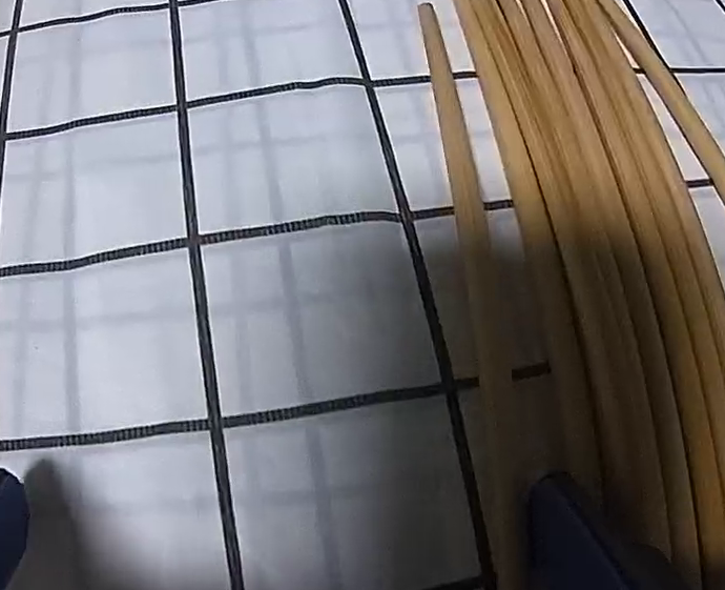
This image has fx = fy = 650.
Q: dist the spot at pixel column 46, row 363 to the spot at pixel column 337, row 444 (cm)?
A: 6.2 centimetres
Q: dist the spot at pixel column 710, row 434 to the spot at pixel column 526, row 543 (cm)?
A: 5.0 centimetres
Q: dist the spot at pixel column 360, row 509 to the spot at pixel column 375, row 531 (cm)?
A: 0.5 centimetres
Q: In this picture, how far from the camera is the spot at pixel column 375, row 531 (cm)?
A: 11.5 centimetres
